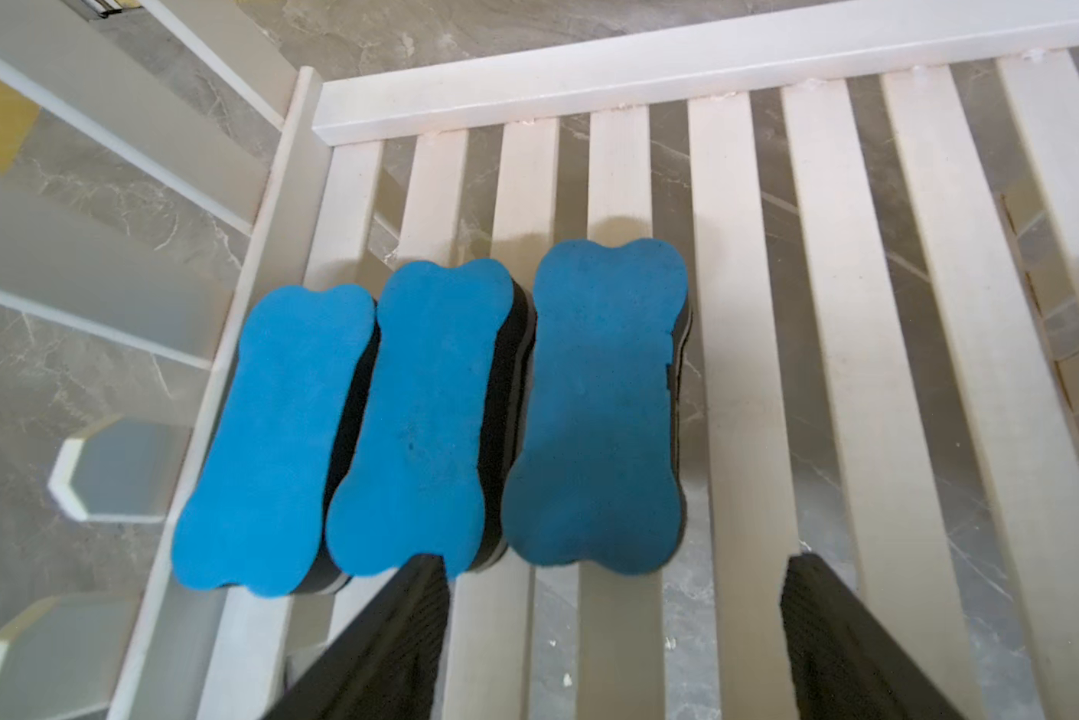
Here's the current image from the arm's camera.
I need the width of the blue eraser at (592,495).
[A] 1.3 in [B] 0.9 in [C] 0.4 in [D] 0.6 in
A
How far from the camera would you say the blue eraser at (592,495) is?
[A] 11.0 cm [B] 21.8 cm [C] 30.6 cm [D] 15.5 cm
A
